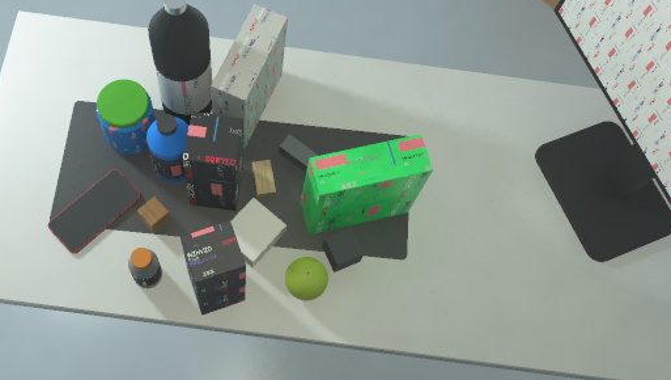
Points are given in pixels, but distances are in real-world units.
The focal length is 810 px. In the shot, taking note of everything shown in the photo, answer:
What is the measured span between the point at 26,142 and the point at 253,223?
40.6cm

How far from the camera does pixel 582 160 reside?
1408mm

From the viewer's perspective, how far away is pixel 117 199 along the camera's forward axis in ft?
4.244

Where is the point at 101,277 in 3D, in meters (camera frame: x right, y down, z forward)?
(-0.366, 0.136, 1.257)

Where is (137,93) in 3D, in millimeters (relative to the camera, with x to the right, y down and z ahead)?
(-308, -150, 1246)

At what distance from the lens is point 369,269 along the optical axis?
1.310m

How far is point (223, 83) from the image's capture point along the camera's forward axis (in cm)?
119.0

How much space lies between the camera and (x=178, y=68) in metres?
1.178

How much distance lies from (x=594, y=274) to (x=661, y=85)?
342 mm

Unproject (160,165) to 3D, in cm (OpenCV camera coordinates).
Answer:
(-27.7, -3.8, 126.5)

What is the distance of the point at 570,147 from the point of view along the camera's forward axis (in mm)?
1415

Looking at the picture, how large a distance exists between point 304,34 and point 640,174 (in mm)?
1397

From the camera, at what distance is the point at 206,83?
4.144 ft

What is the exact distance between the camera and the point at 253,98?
124.1 cm

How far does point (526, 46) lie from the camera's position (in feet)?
8.406
